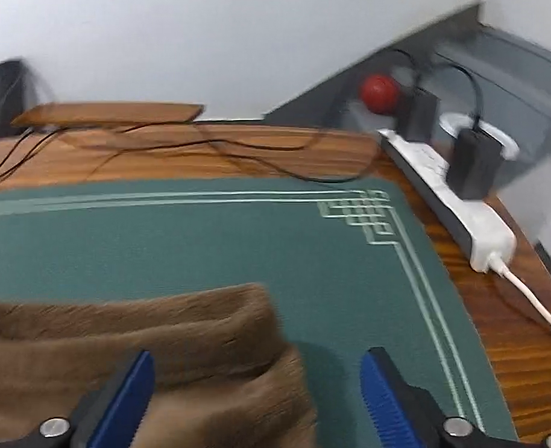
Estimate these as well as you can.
From the viewpoint of this photo, the point at 171,261 is 30 centimetres away.
In this photo, of the point at 281,120 and the point at 220,208, the more distant one is the point at 281,120.
The depth of the point at 321,47 is 166 centimetres.
In this image, the depth of the point at 371,340 is roughly 24 centimetres.
